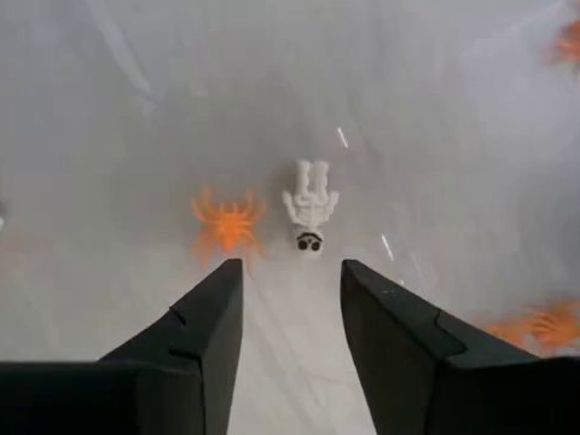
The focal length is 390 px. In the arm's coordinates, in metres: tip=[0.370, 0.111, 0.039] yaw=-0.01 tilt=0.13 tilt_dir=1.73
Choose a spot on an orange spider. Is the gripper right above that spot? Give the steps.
Orange spider: at (226, 230)
Going straight down, the gripper lands at: (294, 247)
Offset right in the picture ≈ -0.025 m
Offset up in the picture ≈ 0.004 m
Picture right, in the arm's axes = (cos(yaw), sin(yaw)) = (cos(-0.01), sin(-0.01)) = (1.000, -0.010)
Picture up, in the arm's axes = (-sin(yaw), cos(yaw)) = (0.010, 1.000)
Move = offset right · picture right + offset up · picture up = -0.025 · (1.000, -0.010) + 0.004 · (0.010, 1.000) = (-0.025, 0.004) m
Target = tip + move = (0.370, 0.111) + (-0.025, 0.004) = (0.345, 0.115) m
Length of the move = √((-0.025)² + 0.004²) = 0.025 m
Lined up (within 0.02 m)? 0.025 ≥ 0.02, so no
